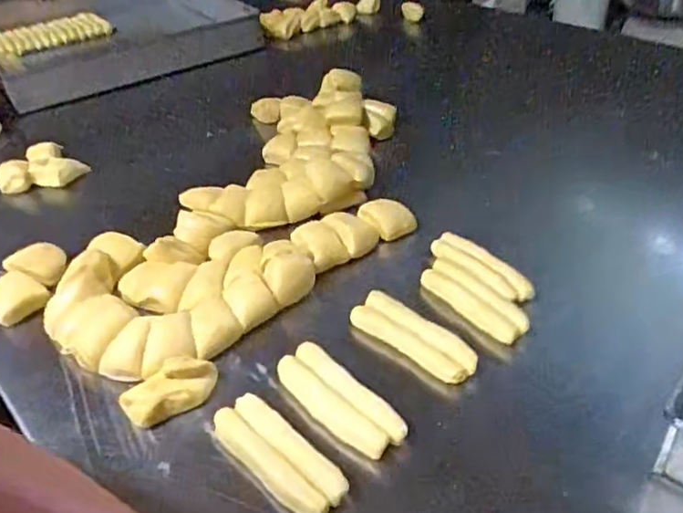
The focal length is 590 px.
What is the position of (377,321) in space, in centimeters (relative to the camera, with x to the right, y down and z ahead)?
(2.9, 5.2, 47.3)

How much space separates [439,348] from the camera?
1.459ft

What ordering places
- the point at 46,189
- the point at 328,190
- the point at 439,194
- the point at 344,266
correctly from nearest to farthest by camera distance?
the point at 344,266, the point at 328,190, the point at 46,189, the point at 439,194

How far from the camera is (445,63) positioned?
666mm

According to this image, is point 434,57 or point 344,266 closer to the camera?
point 344,266

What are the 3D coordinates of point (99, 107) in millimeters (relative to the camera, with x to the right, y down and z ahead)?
(-364, -226, 923)

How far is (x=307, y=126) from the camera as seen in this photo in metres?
0.771

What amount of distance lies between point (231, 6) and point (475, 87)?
2.106 feet

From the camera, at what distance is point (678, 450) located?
33.1 centimetres

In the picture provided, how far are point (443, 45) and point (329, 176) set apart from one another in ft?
0.617

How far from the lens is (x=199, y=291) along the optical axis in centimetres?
52.7

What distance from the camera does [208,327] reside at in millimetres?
488

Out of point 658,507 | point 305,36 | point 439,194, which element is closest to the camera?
point 658,507

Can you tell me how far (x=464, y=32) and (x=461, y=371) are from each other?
0.356 m

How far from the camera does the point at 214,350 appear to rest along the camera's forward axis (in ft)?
1.552

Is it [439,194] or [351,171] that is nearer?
[351,171]

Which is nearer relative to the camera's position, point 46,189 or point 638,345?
point 638,345

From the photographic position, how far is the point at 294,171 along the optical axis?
2.180ft

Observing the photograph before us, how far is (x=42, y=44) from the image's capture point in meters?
1.135

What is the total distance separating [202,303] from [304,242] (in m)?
0.105

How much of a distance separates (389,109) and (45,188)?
0.422 meters

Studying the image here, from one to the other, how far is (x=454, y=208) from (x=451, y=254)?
393mm

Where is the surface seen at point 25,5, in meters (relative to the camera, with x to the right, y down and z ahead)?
(-0.822, -0.655, 1.610)
